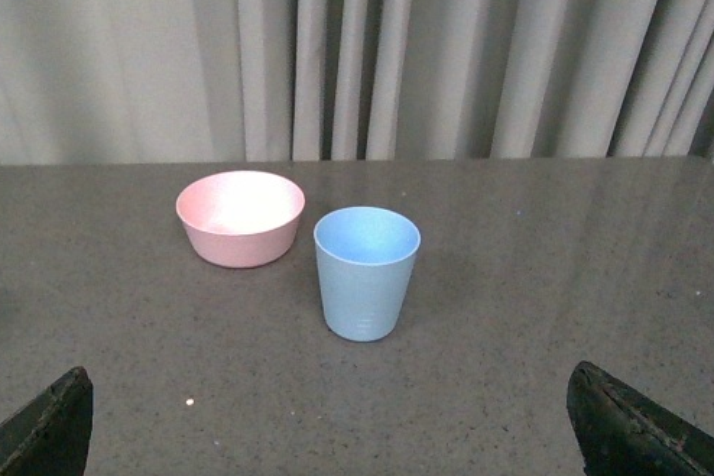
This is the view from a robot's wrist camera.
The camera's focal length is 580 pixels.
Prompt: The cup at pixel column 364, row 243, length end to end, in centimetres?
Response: Around 10.3 cm long.

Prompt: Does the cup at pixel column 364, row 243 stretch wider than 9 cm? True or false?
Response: false

